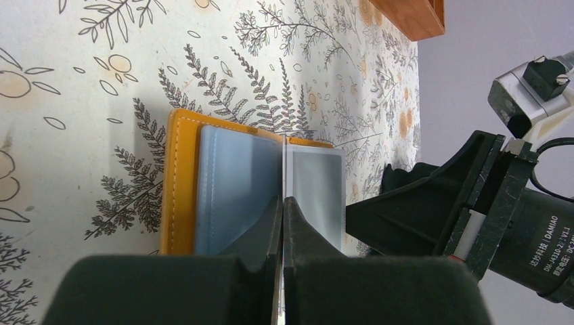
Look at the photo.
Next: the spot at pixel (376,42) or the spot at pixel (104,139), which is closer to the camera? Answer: The spot at pixel (104,139).
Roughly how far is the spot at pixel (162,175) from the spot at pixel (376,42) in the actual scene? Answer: Roughly 30.2 cm.
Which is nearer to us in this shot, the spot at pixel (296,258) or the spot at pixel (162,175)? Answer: The spot at pixel (296,258).
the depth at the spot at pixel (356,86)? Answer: Roughly 29.0 cm.
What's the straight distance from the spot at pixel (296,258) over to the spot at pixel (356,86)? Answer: Roughly 24.9 cm.
